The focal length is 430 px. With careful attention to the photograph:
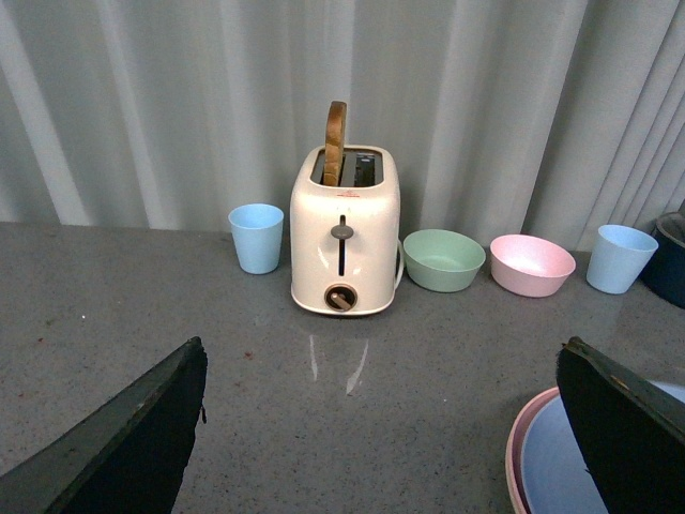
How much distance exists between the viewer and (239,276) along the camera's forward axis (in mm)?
642

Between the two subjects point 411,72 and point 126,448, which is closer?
point 126,448

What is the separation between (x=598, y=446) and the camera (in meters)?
0.086

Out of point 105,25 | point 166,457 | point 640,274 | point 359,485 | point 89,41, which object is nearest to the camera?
point 166,457

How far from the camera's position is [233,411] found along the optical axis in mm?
429

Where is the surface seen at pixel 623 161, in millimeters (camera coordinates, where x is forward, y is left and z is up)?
(640, -426, 155)

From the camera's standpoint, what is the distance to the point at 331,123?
0.511 m

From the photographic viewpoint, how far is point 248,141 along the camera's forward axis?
2.137 feet

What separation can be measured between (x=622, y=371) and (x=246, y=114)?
62.4cm

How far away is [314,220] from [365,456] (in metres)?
0.245

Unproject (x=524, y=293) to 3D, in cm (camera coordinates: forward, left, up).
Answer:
(61.6, -26.5, -4.4)

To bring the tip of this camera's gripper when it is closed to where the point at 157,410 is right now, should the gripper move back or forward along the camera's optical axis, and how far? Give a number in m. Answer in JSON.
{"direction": "back", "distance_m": 0.026}

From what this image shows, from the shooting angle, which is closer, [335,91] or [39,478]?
[39,478]

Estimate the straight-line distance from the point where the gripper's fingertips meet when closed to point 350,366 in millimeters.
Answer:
399

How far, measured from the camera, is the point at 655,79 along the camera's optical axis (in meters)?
0.570

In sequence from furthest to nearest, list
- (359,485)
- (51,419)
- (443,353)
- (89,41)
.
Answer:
(89,41) → (443,353) → (51,419) → (359,485)

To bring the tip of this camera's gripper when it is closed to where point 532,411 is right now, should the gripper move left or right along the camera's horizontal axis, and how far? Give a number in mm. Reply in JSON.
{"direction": "right", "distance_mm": 168}

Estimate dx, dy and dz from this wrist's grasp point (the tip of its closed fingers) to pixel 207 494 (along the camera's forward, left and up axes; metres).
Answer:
(0.254, 0.122, -0.172)

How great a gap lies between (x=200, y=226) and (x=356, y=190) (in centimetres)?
40.0

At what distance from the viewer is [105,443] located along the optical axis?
0.065 m

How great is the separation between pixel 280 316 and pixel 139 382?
0.488 m

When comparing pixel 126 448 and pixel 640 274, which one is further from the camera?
pixel 640 274

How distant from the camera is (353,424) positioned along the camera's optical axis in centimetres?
42.0

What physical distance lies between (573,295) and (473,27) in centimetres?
40.1

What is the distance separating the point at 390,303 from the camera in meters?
0.556

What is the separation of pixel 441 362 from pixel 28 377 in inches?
18.04

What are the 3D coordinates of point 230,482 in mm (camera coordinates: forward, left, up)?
(365, 96, -188)
